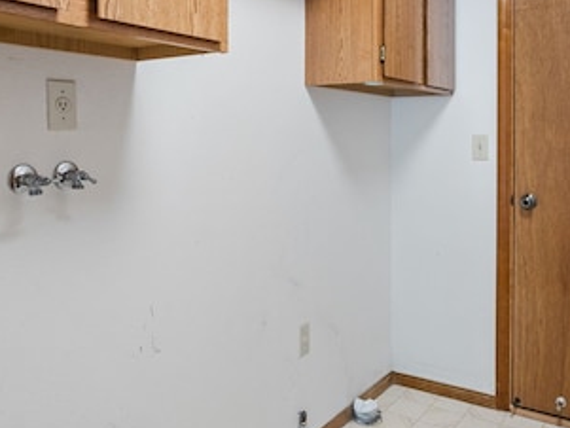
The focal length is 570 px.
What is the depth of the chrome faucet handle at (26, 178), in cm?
118.4
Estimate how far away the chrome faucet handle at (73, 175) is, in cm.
125.7
